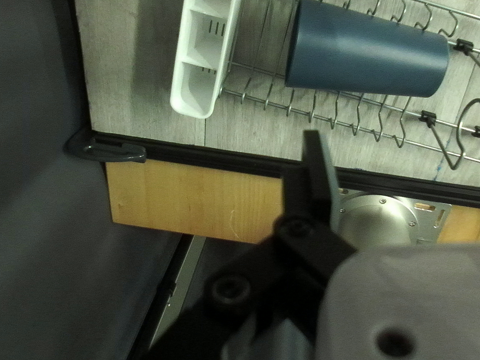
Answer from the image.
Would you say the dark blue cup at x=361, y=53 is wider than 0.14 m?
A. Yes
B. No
B
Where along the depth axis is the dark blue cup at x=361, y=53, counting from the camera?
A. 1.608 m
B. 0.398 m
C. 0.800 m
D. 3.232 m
B
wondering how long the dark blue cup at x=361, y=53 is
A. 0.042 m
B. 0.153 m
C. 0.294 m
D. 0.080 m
B
